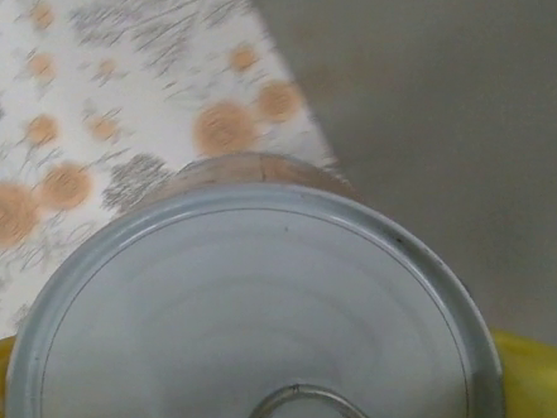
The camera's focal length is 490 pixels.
Prompt: Give me the range from the camera to the spot at column 217, row 29.
Response: 32.7 centimeters

Prompt: how far is it the spot at column 49, row 413 to the held can at column 255, row 339
Response: 3.1 centimeters

Prompt: Distance from camera to the spot at column 150, row 345: does it exceed 4 centimeters?
Response: yep

